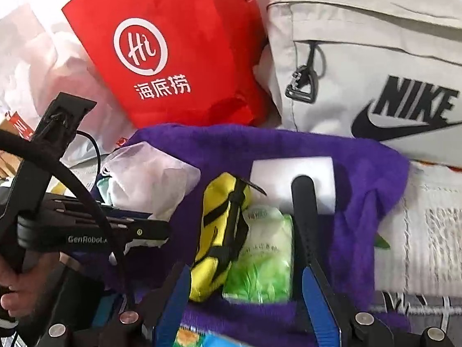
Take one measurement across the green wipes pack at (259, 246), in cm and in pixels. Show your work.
Real size ≈ 8.2 cm
Edges: (256, 303), (262, 205)
Size in pixels = sqrt((262 - 256)^2 + (303 - 205)^2) = 98 px
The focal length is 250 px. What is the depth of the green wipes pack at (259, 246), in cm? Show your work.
Depth = focal length * real size / size in pixels = 250 * 8.2 / 98 = 20.9 cm
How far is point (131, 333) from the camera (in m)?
0.07
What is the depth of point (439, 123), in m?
0.19
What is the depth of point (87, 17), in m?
0.22
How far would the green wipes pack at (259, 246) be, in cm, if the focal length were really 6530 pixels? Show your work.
Depth = focal length * real size / size in pixels = 6530 * 8.2 / 98 = 546.4 cm
